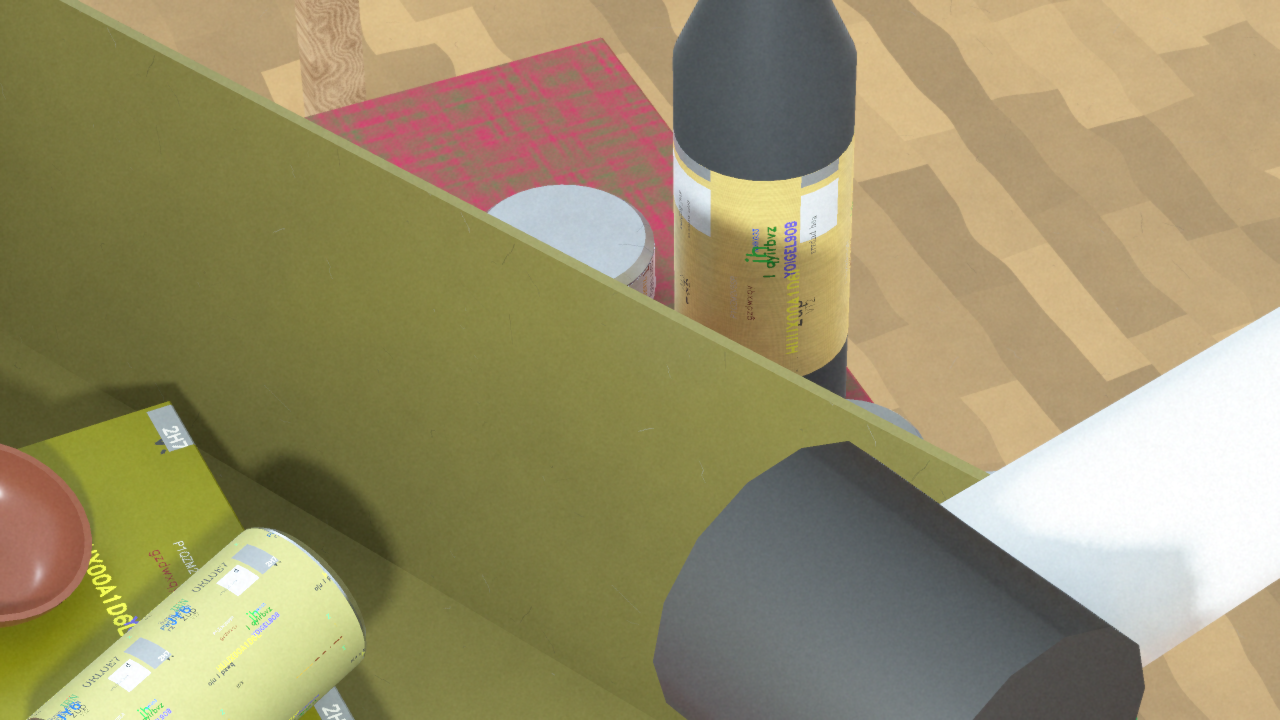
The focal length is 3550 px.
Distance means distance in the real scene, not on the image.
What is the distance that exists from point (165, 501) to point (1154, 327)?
138.3 cm

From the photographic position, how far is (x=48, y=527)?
4.644 feet

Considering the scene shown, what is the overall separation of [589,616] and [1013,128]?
1523mm

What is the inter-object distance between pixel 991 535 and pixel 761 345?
2.423ft

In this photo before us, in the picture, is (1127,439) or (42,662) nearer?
(1127,439)

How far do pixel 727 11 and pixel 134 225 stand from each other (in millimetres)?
270

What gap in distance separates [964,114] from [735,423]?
64.47 inches

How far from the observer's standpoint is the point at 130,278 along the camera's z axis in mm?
1519

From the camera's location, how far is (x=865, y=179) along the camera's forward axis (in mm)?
2834

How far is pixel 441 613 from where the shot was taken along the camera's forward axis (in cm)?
147.8

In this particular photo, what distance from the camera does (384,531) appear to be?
1.492 metres

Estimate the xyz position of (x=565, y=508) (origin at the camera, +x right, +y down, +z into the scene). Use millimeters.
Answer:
(-29, 58, 1393)

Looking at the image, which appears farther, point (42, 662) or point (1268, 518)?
point (42, 662)

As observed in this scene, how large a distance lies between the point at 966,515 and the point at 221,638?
551mm

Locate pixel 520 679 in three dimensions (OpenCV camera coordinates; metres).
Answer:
(-0.049, 0.130, 1.449)

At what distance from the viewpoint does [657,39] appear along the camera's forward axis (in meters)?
2.981

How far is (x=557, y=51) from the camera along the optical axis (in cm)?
178.1

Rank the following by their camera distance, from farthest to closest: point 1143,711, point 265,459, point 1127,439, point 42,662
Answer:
point 1143,711 > point 265,459 > point 42,662 > point 1127,439

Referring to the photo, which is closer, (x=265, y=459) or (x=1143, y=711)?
(x=265, y=459)

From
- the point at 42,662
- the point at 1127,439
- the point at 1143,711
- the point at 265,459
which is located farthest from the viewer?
the point at 1143,711

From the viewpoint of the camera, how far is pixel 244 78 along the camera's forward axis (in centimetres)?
294.8

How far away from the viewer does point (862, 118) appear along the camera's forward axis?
2895 millimetres

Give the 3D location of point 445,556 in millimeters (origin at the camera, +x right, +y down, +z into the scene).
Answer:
(-81, 81, 1471)
